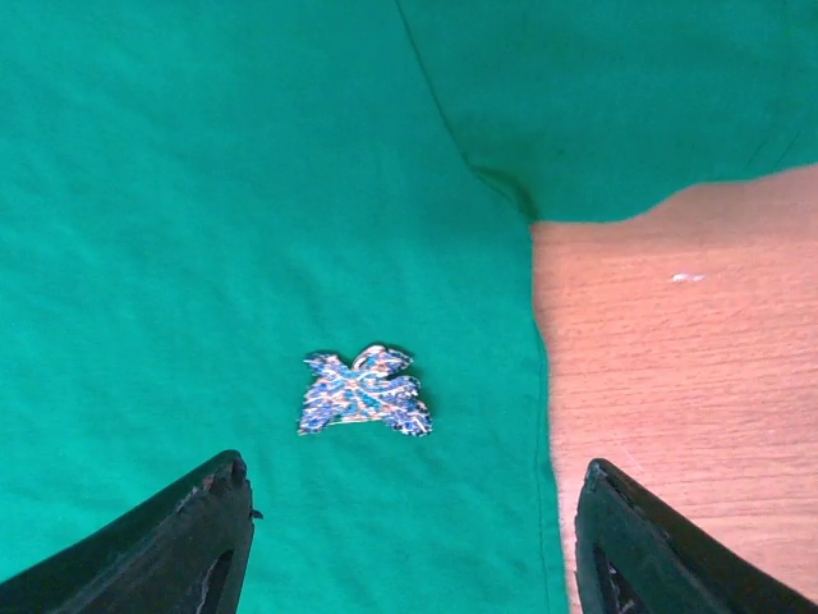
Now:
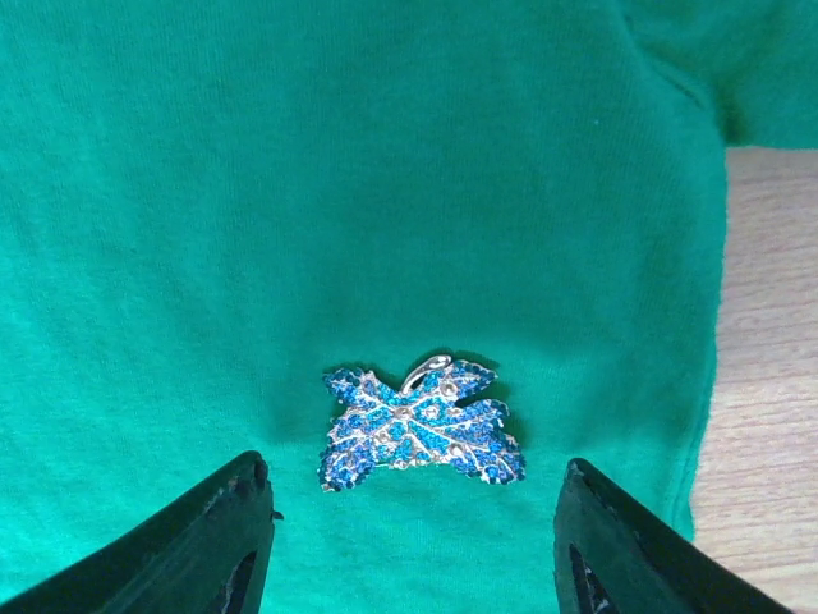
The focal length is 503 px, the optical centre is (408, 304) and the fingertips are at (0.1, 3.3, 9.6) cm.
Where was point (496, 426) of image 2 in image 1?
[412, 395]
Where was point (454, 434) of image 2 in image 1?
[385, 398]
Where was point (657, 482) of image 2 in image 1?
[520, 440]
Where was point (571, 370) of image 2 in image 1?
[458, 359]
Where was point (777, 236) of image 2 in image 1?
[582, 276]
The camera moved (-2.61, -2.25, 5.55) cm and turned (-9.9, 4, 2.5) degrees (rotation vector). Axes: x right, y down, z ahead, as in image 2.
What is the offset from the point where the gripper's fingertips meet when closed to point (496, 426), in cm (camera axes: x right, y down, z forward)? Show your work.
Match in image 1: (412, 395)
Lens distortion: small
Corrected for the turn = (412, 395) rotated by (9.9, -4, -2.5) degrees = (379, 308)
Disparity in y = 308 - 426 = -118 px
Pixels from centre = 308 - 304 = 4 px
Depth = (focal length × move down - pixels from centre × move ahead) / disparity = (503 × (-2.25) - 4 × 5.55) / (-118) = (-1131.75 - 22.2) / (-118) = -1153.95 / (-118) = 9.8 cm
Right of the camera = (x - centre x) × depth / focal length = (496 - 408) × 9.8 / 503 = 1.7 cm
Down from the camera = (y - centre y) × depth / focal length = (426 - 304) × 9.8 / 503 = 2.4 cm
From the fingertips = (right, down, depth) - fingertips = (1.7, 2.4, 9.8) - (0.1, 3.3, 9.6) = (1.6, -0.9, 0.2) cm
If I closed now, would that point be between the fingertips? maybe
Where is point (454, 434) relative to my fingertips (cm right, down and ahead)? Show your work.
Match in image 1: (385, 398)
Lens distortion: small
Corrected for the turn = (385, 398) rotated by (9.9, -4, -2.5) degrees = (352, 312)
Disparity in y = 312 - 434 = -122 px
Pixels from centre = 312 - 304 = 8 px
Depth = (focal length × move down - pixels from centre × move ahead) / disparity = (503 × (-2.25) - 8 × 5.55) / (-122) = (-1131.75 - 44.4) / (-122) = -1176.15 / (-122) = 9.6 cm
Right of the camera = (x - centre x) × depth / focal length = (454 - 408) × 9.6 / 503 = 0.9 cm
Down from the camera = (y - centre y) × depth / focal length = (434 - 304) × 9.6 / 503 = 2.5 cm
From the fingertips = (right, down, depth) - fingertips = (0.9, 2.5, 9.6) - (0.1, 3.3, 9.6) = (0.8, -0.8, 0.0) cm
If I closed now, would that point be between the fingertips? yes
